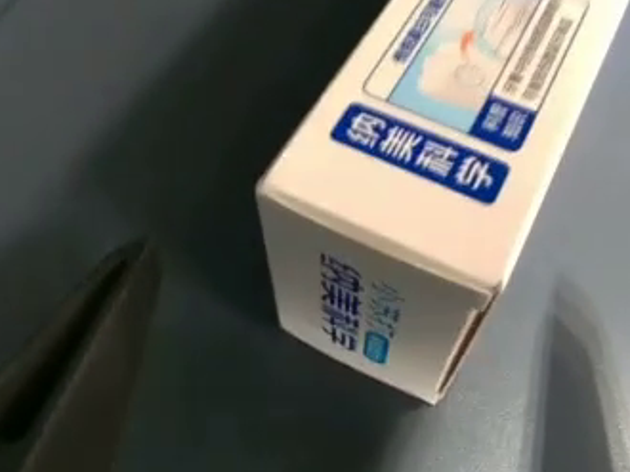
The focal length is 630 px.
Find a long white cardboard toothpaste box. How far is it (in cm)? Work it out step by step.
Position in the image: (403, 186)
Opposite edges: (345, 68), (553, 172)
Apparent span = √((553 - 345)² + (172 - 68)²) = 233 px
Physical span ≈ 4.0 cm
Distance = focal length · physical span / apparent span = 630 · 4.0 / 233 = 10.8 cm
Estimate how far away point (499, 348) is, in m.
0.151
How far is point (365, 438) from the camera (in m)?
0.142
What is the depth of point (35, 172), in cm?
18.2
